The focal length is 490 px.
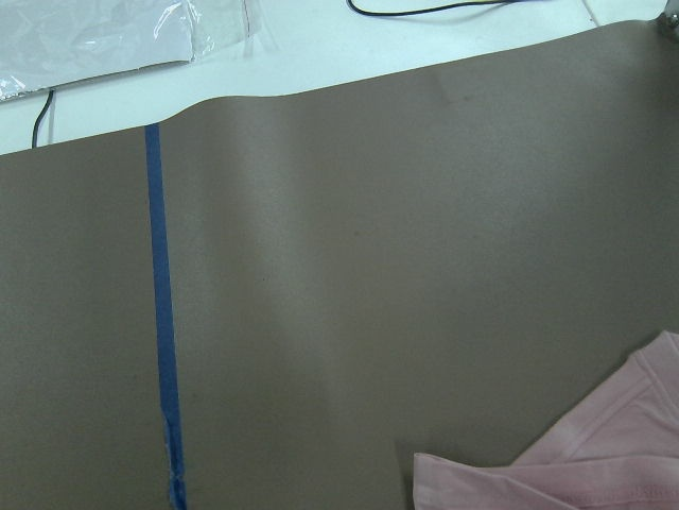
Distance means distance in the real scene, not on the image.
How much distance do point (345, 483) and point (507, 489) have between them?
79 millimetres

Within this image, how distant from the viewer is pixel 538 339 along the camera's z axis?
0.880 feet

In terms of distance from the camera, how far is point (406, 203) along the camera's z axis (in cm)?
30.6

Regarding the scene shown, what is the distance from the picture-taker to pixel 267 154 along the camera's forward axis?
12.84 inches

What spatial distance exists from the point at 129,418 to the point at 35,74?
41.8 cm

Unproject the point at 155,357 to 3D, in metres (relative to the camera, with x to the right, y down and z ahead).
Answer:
(-0.104, 0.056, 0.278)

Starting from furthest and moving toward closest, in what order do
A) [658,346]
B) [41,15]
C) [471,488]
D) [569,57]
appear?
[41,15], [569,57], [658,346], [471,488]

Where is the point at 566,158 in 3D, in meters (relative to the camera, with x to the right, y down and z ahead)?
(0.142, -0.062, 0.311)

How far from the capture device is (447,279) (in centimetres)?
28.4

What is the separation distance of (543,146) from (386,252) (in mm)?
125

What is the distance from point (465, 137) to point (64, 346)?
0.276m

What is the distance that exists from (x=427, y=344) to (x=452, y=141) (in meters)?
0.136

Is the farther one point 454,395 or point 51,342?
point 51,342

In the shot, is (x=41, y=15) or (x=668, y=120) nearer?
(x=668, y=120)

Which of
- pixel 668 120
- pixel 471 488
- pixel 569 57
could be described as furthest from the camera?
pixel 569 57

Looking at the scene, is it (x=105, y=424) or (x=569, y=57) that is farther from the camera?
(x=569, y=57)

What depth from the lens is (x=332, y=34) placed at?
1.660ft

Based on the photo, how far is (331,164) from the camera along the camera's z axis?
1.051 feet

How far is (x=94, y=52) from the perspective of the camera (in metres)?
0.514

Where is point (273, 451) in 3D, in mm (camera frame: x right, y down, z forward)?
(-35, 100, 255)

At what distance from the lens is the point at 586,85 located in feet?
1.089

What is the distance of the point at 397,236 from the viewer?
29.8 cm

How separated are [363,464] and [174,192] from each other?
20.1 cm
